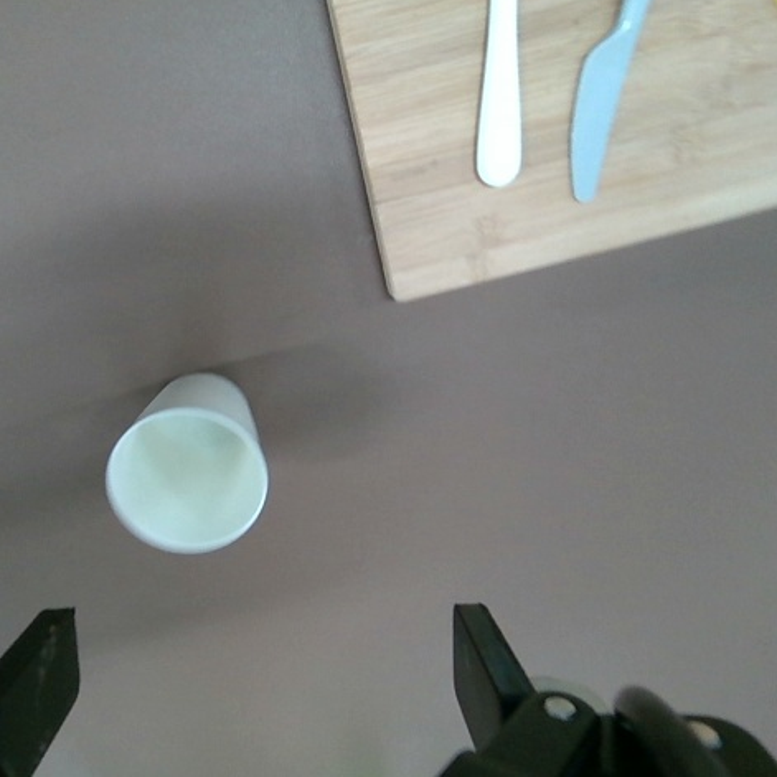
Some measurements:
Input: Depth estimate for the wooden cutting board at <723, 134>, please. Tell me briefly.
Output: Roughly 33.7 cm.
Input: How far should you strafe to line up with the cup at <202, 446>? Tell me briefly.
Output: 4.9 cm left.
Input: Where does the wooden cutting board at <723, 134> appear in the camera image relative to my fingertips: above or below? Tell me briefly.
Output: The wooden cutting board at <723, 134> appears above the fingertips in the camera image.
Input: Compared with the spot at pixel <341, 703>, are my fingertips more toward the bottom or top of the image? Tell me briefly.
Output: The fingertips are closer to the top edge than the spot at pixel <341, 703>.
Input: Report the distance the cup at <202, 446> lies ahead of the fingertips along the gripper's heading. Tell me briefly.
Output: It's 21.2 cm.
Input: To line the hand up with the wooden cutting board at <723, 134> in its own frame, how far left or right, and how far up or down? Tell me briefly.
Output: Shift 23.5 cm right and 17.1 cm up.
